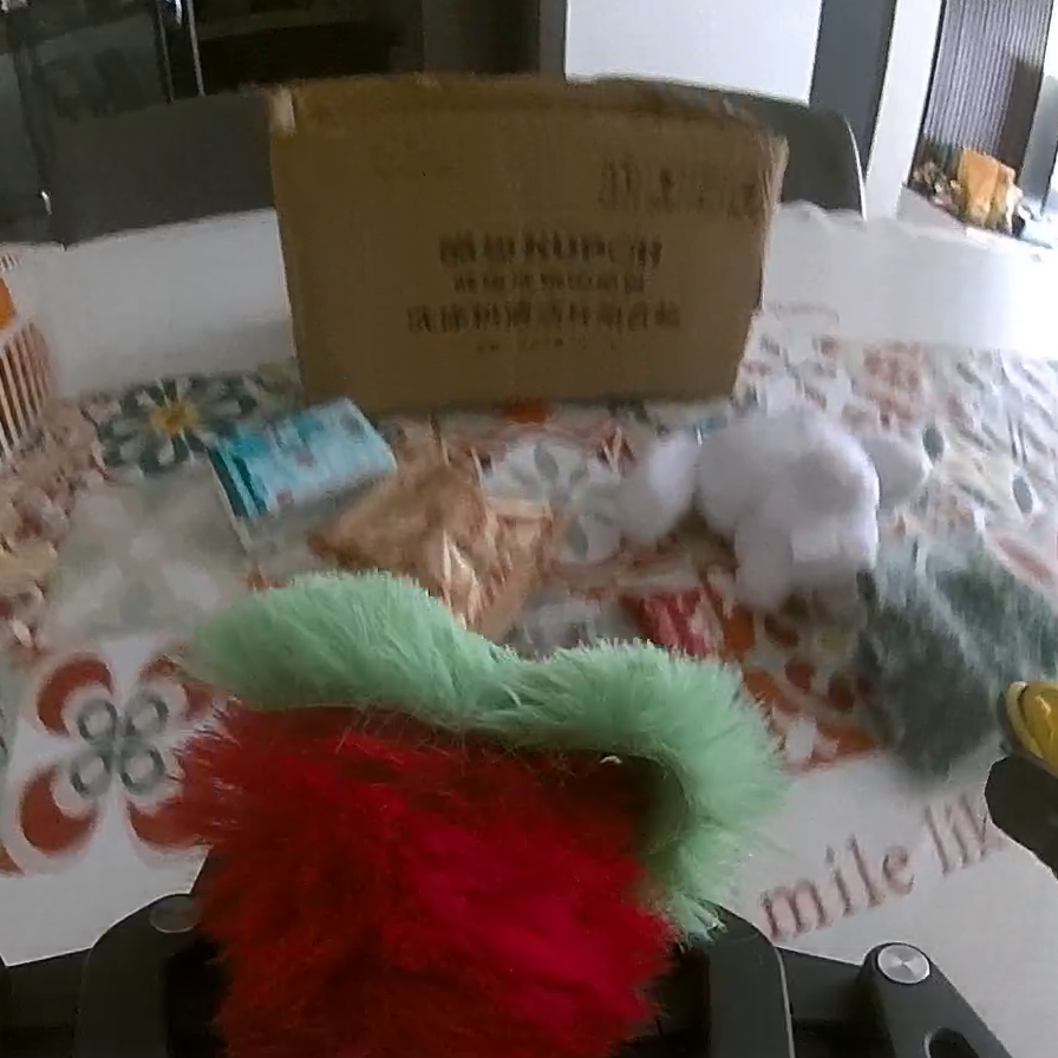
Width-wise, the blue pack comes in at 0.07 meters.
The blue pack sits 0.30 meters from the camera.
